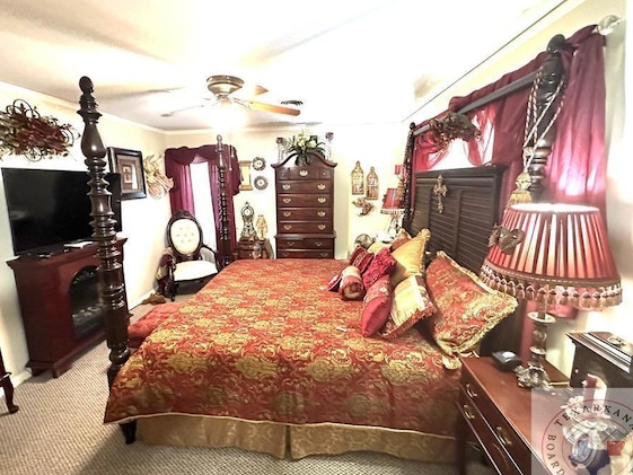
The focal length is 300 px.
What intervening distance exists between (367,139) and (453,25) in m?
2.87

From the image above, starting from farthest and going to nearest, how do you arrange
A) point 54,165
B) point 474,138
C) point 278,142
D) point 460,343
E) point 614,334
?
1. point 278,142
2. point 54,165
3. point 474,138
4. point 460,343
5. point 614,334

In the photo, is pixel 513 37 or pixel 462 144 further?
pixel 462 144

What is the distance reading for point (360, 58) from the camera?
6.47ft

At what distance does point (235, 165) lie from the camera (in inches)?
175

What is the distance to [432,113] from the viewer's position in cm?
302

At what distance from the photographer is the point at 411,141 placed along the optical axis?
3.32m

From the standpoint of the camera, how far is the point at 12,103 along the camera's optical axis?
2.24 metres

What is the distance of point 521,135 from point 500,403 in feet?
4.03

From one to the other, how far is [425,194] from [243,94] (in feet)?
6.07

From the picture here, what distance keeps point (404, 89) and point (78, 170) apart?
10.4 feet

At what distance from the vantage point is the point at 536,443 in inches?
39.4

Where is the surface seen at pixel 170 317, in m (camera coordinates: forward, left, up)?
(1.97, 0.98, -0.54)

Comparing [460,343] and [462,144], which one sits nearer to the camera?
[460,343]

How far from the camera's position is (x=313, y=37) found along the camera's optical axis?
166cm

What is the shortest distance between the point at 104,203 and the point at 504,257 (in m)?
1.84

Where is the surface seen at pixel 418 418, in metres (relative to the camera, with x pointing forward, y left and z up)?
(1.60, -0.52, -0.93)

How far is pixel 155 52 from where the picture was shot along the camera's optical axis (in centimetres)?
173

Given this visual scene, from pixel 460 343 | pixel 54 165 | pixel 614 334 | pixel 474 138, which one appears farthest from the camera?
pixel 54 165

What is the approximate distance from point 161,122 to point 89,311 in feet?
8.04

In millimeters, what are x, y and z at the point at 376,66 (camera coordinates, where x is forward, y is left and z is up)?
(2132, -415, 1209)

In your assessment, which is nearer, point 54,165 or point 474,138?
point 474,138

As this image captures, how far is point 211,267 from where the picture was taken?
165 inches
